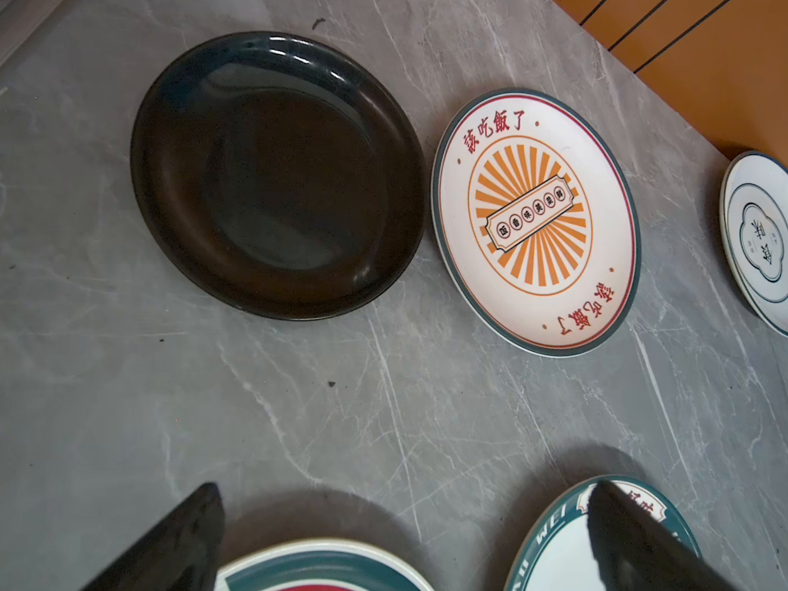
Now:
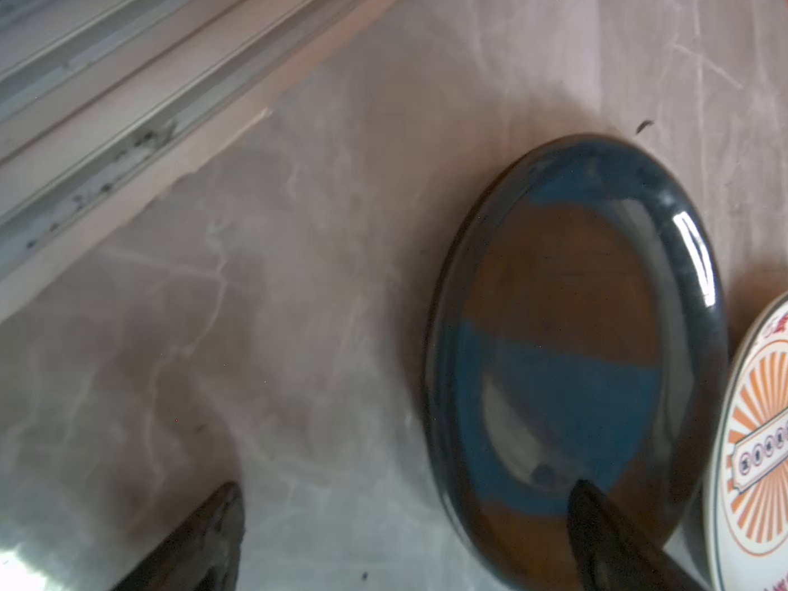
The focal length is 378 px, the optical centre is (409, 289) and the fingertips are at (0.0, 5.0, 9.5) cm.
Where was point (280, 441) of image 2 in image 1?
[71, 268]
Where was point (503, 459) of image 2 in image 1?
[250, 255]
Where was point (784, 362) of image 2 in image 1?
[525, 151]
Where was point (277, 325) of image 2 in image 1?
[48, 202]
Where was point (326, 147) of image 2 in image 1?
[51, 98]
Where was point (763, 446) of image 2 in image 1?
[519, 215]
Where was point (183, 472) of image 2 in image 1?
[9, 292]
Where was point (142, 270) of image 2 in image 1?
out of view
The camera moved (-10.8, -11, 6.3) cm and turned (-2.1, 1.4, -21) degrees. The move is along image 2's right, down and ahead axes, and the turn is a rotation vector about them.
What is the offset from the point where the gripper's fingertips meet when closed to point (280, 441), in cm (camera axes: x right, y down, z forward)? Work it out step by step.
In image 1: (71, 268)
Lens distortion: small
With the camera's turn undone = (71, 268) rotated by (2.1, -1.4, 21) degrees = (85, 128)
Parallax in y = 128 - 441 = -313 px
Pixels from centre = 128 - 289 = -161 px
Depth = (focal length · move down - pixels from centre · move ahead) / parallax = (378 · (-11) - (-161) · 6.3) / (-313) = (-4158 - (-1014.3)) / (-313) = -3143.7 / (-313) = 10.0 cm
Right of the camera ≈ -3.4 cm
Down from the camera ≈ 3.8 cm
Offset = (right, down, depth) - fingertips = (-3.4, 3.8, 10.0) - (0.0, 5.0, 9.5) = (-3.4, -1.2, 0.5) cm
Would closing now pinch that exact spot? maybe
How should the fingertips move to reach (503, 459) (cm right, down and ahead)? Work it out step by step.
In image 1: (250, 255)
Lens distortion: small
With the camera's turn undone = (250, 255) rotated by (2.1, -1.4, 21) degrees = (264, 183)
Parallax in y = 183 - 459 = -276 px
Pixels from centre = 183 - 289 = -106 px
Depth = (focal length · move down - pixels from centre · move ahead) / parallax = (378 · (-11) - (-106) · 6.3) / (-276) = (-4158 - (-667.8)) / (-276) = -3490.2 / (-276) = 12.6 cm
Right of the camera ≈ 3.1 cm
Down from the camera ≈ 5.3 cm
Offset = (right, down, depth) - fingertips = (3.1, 5.3, 12.6) - (0.0, 5.0, 9.5) = (3.1, 0.3, 3.1) cm
Would closing now pinch that exact spot? no
